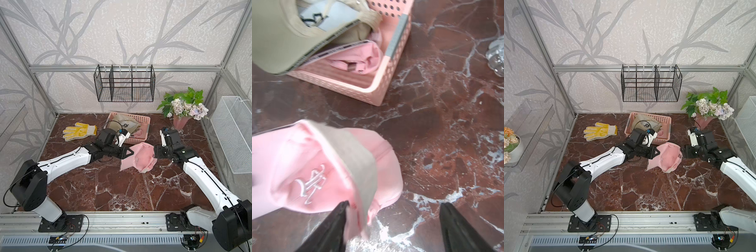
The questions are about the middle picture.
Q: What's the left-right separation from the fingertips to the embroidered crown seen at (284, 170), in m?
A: Left 0.110 metres
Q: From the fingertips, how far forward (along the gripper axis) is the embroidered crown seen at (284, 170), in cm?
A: About 4.5 centimetres
